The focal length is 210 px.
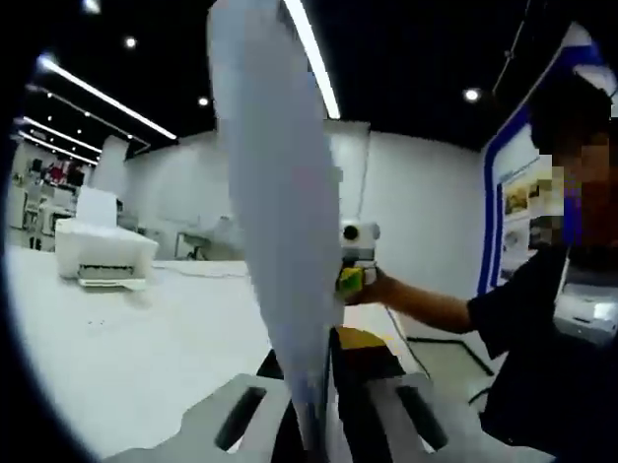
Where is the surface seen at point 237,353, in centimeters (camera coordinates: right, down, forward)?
(-15.0, 24.5, 35.1)

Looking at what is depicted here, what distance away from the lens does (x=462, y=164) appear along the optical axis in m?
1.965

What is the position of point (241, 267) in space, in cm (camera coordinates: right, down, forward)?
(-46.1, 24.5, 136.2)

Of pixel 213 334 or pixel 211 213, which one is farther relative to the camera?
pixel 211 213

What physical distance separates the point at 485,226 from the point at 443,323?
2118 millimetres

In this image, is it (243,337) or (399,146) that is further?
(399,146)

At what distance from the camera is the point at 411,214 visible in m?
2.132

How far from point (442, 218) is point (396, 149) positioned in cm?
102.3

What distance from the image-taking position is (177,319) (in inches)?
15.97

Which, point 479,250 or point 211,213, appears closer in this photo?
point 479,250

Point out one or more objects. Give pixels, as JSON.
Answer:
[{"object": "printer", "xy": [103, 257]}, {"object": "white desk", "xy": [140, 358]}]

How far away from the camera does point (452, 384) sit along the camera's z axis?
38.42 inches

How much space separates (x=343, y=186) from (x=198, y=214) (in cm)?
236.4

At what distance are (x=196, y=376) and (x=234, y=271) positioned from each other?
986 mm

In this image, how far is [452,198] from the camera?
77.59 inches

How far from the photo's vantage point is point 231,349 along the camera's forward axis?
35.9cm

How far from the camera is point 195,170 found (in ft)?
10.881

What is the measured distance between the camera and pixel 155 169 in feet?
12.555
